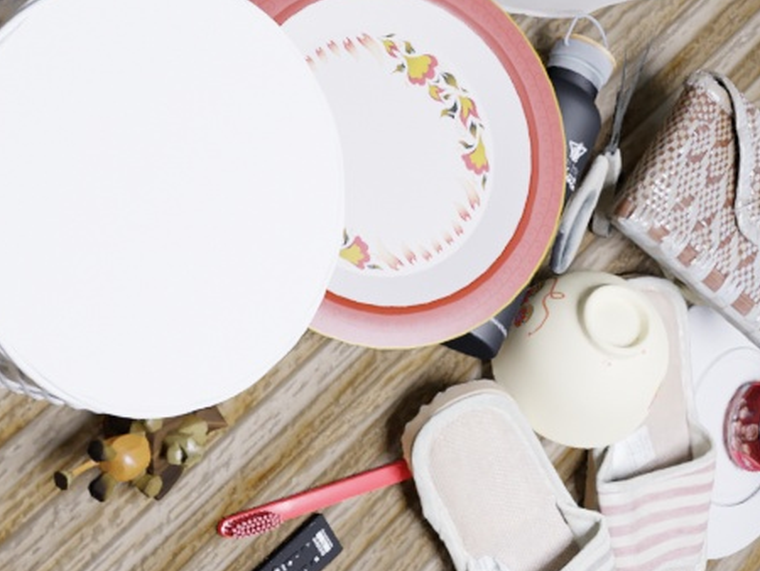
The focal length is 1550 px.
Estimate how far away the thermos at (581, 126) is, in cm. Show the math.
Edge pixels: (599, 26), (480, 359)
Actual span across the line of sight ≈ 22.4 cm
Span in pixels = √((599 - 480)² + (359 - 26)²) = 354 px
Distance = focal length · actual span / span in pixels = 1550 · 22.4 / 354 = 98.1 cm
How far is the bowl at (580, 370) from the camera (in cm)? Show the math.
Edge pixels: (633, 285), (537, 435)
Actual span across the line of sight ≈ 11.4 cm
Span in pixels = √((633 - 537)² + (435 - 285)²) = 178 px
Distance = focal length · actual span / span in pixels = 1550 · 11.4 / 178 = 99.3 cm
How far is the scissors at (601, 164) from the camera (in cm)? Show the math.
Edge pixels: (644, 50), (565, 273)
Actual span across the line of sight ≈ 15.3 cm
Span in pixels = √((644 - 565)² + (273 - 50)²) = 237 px
Distance = focal length · actual span / span in pixels = 1550 · 15.3 / 237 = 100.1 cm
